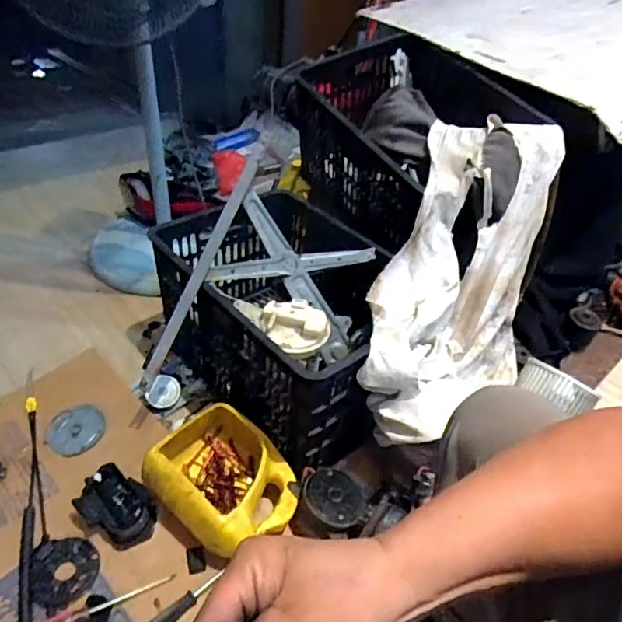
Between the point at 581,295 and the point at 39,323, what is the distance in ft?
4.37

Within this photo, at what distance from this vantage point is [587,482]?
0.31 m

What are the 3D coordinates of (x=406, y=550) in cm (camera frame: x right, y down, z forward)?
(5.1, 13.0, 27.2)

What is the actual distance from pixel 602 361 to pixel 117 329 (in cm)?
116.1

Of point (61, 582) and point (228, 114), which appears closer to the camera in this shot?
point (61, 582)

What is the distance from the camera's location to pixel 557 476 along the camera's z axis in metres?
0.31

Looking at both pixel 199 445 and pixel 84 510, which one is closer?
pixel 84 510

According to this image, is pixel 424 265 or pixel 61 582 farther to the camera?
pixel 424 265

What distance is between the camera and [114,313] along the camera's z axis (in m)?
1.20

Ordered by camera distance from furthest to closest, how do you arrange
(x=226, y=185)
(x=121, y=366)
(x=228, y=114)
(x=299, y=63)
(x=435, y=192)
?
(x=228, y=114), (x=299, y=63), (x=226, y=185), (x=121, y=366), (x=435, y=192)

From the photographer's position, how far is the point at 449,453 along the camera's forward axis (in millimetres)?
437

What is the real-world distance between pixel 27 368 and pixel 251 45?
1.42m

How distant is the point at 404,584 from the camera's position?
0.868 feet

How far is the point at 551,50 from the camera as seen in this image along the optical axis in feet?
4.03

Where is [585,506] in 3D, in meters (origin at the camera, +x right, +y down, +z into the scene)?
(0.162, 0.115, 0.297)

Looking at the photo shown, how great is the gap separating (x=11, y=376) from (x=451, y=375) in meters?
0.86

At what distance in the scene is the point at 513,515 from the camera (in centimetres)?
29.4

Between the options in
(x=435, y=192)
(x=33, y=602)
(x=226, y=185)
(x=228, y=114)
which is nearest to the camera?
(x=33, y=602)

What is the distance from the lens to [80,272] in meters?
1.33

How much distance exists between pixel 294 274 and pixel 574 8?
1209 millimetres

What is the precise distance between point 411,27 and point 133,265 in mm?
938

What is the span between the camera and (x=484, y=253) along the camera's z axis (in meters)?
0.95

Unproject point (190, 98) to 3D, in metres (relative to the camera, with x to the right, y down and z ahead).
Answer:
(-0.486, -0.855, 2.025)
